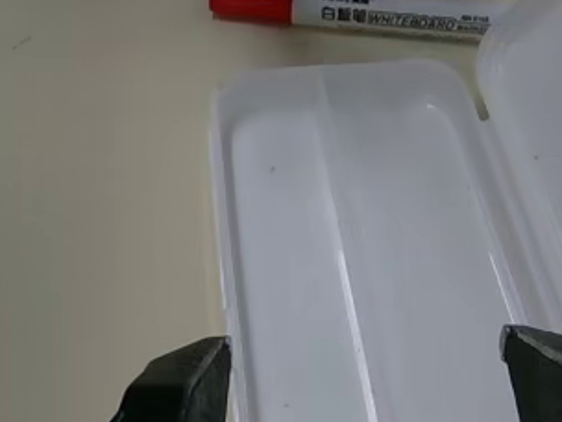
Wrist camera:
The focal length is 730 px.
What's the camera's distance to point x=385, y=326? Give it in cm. 20.6 cm
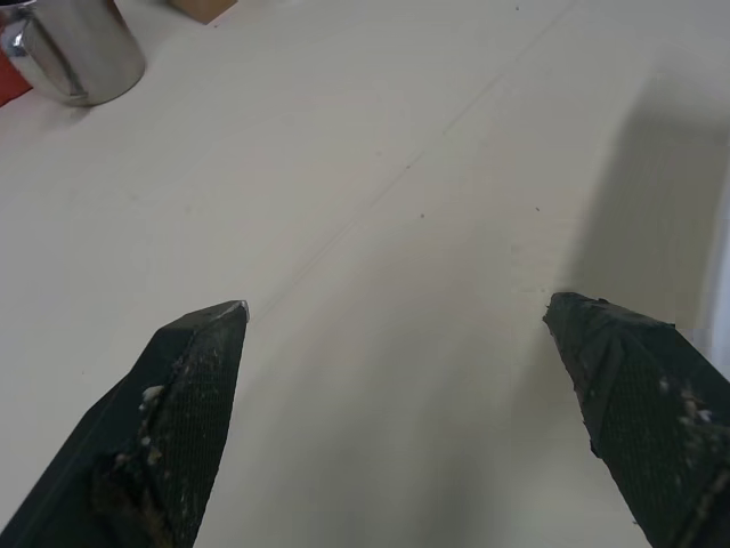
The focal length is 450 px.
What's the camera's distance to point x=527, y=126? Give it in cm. 25.3 cm
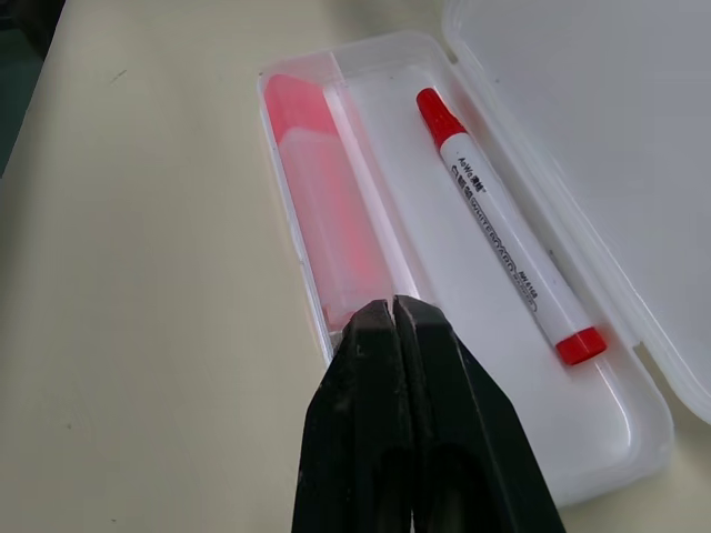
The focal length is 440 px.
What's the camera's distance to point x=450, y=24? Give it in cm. 20.2 cm
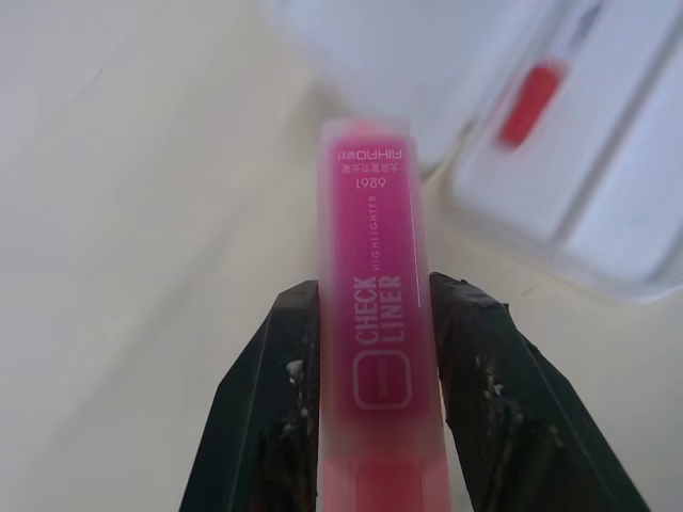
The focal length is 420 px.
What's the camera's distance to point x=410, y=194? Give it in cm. 10.1 cm
